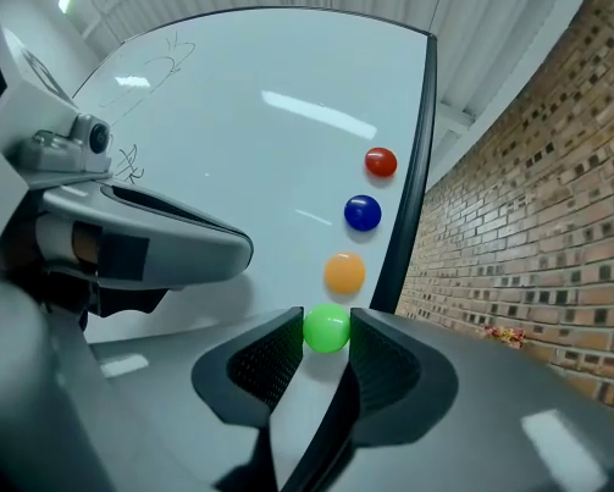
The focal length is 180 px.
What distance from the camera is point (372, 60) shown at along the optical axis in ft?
0.55

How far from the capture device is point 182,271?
3.33 inches

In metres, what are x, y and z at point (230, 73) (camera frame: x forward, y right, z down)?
(0.180, -0.112, -0.225)

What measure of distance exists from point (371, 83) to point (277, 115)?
12.2cm

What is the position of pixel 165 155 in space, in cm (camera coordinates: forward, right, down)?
(17.0, -16.3, -9.6)

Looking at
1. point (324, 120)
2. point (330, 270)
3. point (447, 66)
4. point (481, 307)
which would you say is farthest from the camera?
point (447, 66)

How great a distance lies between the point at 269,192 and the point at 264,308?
0.10m

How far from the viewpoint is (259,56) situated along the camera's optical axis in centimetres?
18.1

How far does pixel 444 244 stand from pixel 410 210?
1328 millimetres

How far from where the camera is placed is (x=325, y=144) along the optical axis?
6.04 inches

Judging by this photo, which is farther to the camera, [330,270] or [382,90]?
[382,90]

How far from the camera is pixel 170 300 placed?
0.15 m

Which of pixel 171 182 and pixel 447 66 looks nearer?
pixel 171 182

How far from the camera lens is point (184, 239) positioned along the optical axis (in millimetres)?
81

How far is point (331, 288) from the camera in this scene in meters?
0.14

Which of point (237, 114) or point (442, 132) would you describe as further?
point (442, 132)

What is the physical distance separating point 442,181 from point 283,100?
1782mm

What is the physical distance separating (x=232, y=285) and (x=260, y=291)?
0.95 inches

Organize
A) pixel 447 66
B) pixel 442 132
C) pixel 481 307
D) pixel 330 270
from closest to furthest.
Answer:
pixel 330 270, pixel 481 307, pixel 447 66, pixel 442 132

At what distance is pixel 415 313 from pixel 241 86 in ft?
5.17

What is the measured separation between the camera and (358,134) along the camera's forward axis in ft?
0.50

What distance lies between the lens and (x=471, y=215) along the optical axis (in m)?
0.86

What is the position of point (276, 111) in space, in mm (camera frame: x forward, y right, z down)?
(163, -35, -138)
